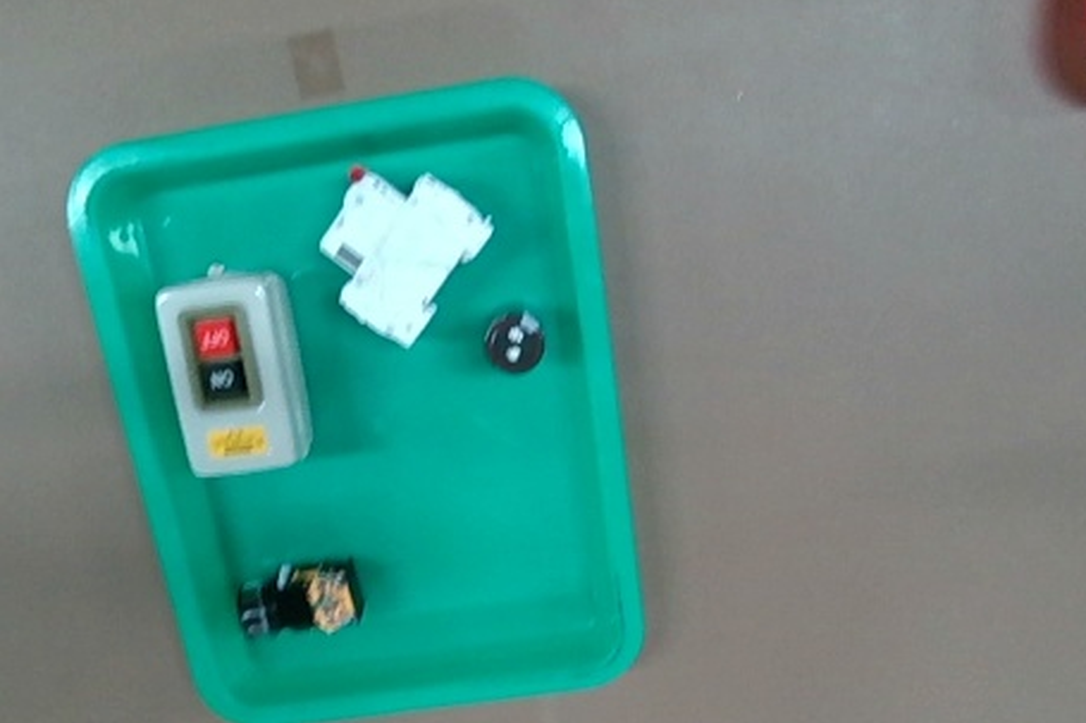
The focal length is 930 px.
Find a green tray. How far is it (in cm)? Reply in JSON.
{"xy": [588, 526], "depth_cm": 53.2}
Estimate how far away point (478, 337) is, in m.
0.51
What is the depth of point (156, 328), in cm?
49.5
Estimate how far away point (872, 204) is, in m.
0.48
